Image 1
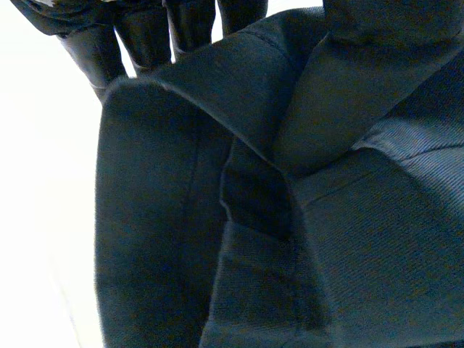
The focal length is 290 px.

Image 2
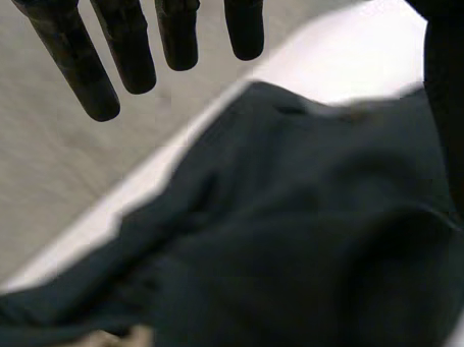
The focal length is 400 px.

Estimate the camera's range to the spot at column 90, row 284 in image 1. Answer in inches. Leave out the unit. 25.7
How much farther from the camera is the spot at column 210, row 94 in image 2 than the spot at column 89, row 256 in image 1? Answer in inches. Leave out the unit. 6.9
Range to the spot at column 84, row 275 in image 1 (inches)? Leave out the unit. 25.6
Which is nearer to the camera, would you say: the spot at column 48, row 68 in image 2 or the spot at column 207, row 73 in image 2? spot at column 48, row 68 in image 2
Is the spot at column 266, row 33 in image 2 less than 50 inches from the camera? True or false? True.
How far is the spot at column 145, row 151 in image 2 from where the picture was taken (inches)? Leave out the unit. 29.8
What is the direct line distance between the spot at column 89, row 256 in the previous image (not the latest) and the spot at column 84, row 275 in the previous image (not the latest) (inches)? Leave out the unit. 1.8
